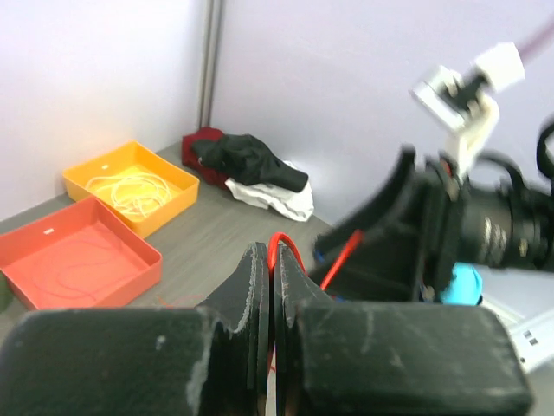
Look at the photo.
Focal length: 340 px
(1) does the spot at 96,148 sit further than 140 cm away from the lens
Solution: Nope.
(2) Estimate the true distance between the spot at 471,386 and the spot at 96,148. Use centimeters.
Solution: About 80.1 cm, straight-line.
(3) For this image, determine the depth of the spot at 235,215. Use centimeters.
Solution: Roughly 77.0 cm from the viewpoint.
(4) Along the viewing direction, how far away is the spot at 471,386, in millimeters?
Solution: I'd say 30 mm.
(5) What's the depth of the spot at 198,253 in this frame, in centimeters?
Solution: I'd say 66.6 cm.
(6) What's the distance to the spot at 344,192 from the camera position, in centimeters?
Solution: I'd say 81.9 cm.
